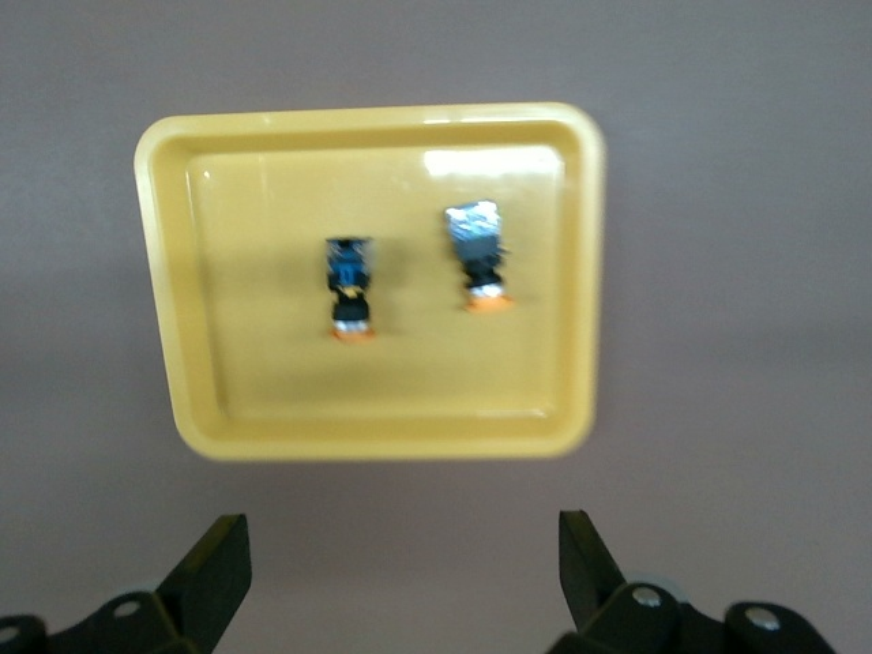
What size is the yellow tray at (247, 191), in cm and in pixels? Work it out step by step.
Actual size ≈ 33.1 cm
Opposite edges: (154, 288), (598, 278)
Size in pixels = sqrt((598 - 154)^2 + (288 - 278)^2) = 444 px
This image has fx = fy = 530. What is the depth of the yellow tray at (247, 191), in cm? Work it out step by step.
Depth = focal length * actual size / size in pixels = 530 * 33.1 / 444 = 39.5 cm
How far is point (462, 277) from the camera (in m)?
0.41
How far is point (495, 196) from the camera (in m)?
0.39
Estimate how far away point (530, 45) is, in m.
0.37
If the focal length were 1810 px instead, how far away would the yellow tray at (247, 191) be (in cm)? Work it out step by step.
Depth = focal length * actual size / size in pixels = 1810 * 33.1 / 444 = 134.9 cm
